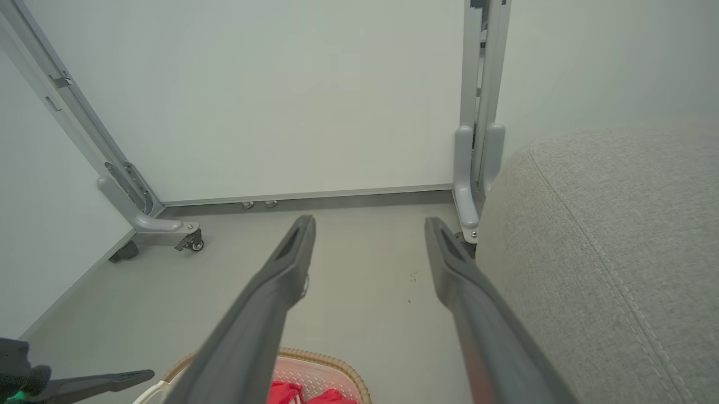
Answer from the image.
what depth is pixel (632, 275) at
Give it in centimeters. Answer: 18.5
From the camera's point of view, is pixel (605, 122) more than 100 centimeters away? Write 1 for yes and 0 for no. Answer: 0
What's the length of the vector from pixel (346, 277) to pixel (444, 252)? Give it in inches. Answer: 22.6
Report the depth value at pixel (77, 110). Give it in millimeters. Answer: 687
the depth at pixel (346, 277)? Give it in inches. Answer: 25.1
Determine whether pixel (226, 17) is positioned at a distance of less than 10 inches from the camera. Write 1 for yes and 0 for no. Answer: 0
